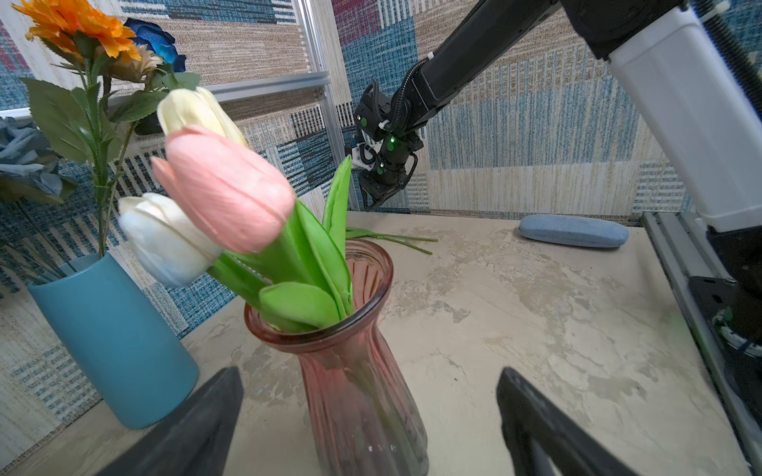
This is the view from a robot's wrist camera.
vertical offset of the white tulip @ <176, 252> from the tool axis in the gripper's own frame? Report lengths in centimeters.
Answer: In gripper coordinates, the vertical correction needed to align with the white tulip @ <176, 252> is 3 cm up.
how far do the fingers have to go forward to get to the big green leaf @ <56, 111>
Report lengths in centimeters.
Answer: Close to 24 cm.
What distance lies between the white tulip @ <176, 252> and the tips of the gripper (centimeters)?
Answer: I'd put it at 10 cm.
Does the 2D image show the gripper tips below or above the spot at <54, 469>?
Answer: The gripper tips appear above the spot at <54, 469> in the 2D image.
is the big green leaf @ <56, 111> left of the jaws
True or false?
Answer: true
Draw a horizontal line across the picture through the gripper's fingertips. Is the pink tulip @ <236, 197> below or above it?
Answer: In the picture, the pink tulip @ <236, 197> is above the gripper's fingertips.
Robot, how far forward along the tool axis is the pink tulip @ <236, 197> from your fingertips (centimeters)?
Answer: Around 2 cm forward.
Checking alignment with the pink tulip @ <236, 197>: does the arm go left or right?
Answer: For the pink tulip @ <236, 197>, it's left.
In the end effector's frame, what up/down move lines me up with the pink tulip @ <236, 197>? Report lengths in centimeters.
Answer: The up/down move of the end effector in its own frame that lines it up with the pink tulip @ <236, 197> is 6 cm up.
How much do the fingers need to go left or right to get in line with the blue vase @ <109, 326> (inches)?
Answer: Estimate: 12 in to the left.
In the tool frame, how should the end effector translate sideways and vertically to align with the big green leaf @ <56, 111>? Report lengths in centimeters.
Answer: Go 32 cm to the left and 7 cm up.
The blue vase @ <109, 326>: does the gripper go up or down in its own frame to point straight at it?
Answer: In the gripper's own frame, the vertical direction toward the blue vase @ <109, 326> is down.
